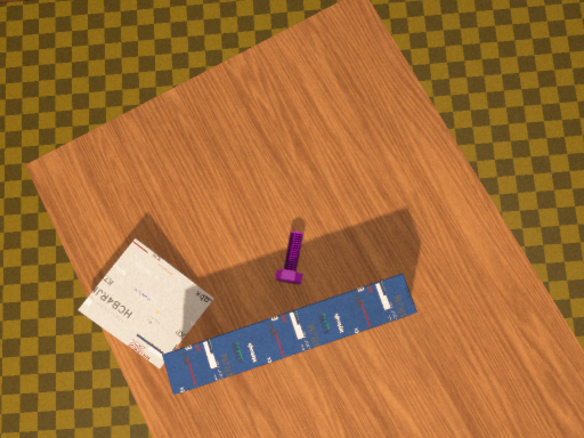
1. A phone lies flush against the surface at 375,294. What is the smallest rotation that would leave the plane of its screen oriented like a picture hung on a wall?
90 deg
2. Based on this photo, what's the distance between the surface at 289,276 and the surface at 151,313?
11.7 centimetres
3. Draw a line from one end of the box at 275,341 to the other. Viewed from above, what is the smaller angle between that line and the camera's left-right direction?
18 deg
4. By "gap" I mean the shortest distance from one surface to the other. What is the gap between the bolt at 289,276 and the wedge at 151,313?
5.4 centimetres
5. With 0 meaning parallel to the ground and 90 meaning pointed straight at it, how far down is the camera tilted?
79 deg
